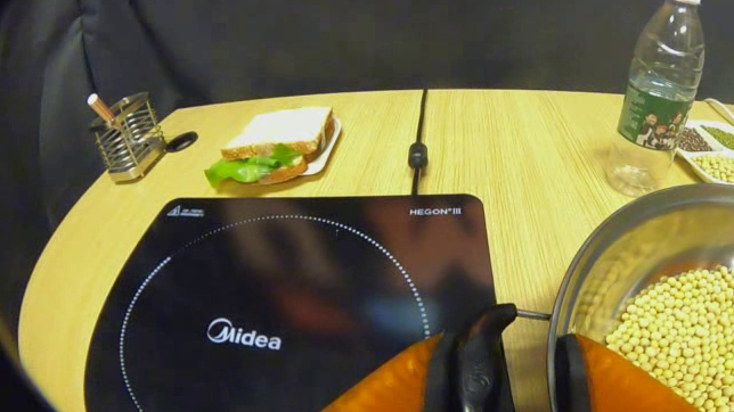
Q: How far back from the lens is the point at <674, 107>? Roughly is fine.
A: 0.20m.
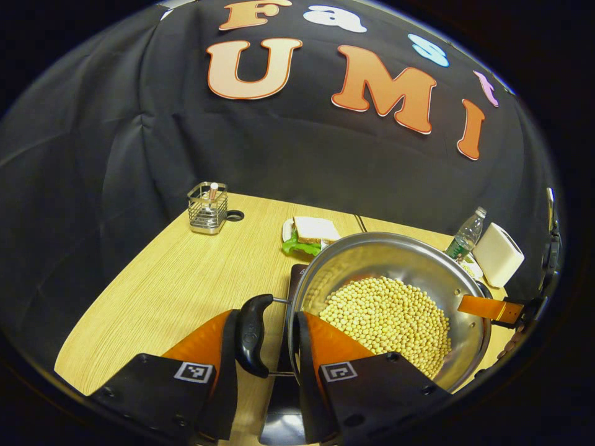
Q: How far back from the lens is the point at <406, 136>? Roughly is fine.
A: 0.56m.
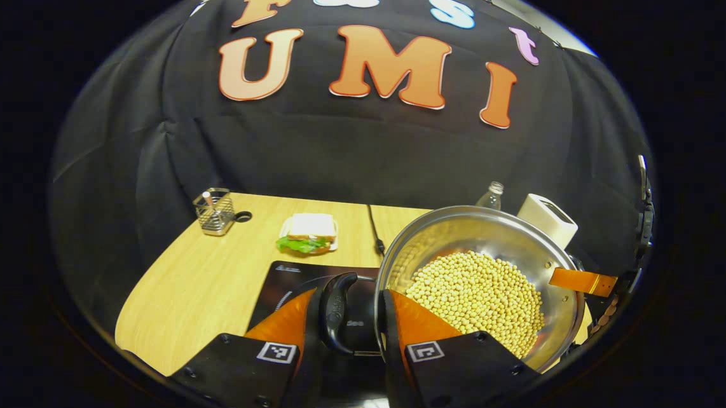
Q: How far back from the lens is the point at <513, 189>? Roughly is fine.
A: 0.78m.
